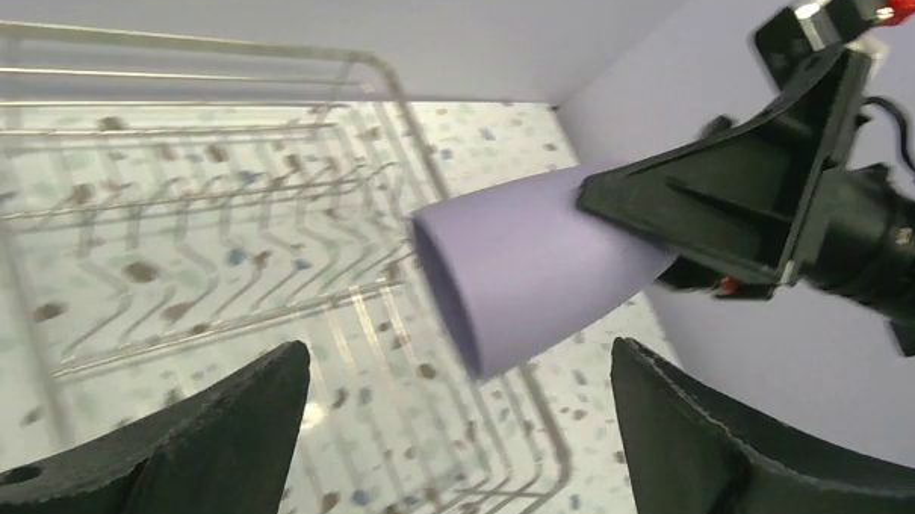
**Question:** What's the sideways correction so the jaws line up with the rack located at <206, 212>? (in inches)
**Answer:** left: 9

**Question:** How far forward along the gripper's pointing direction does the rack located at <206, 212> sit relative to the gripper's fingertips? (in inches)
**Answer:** 10

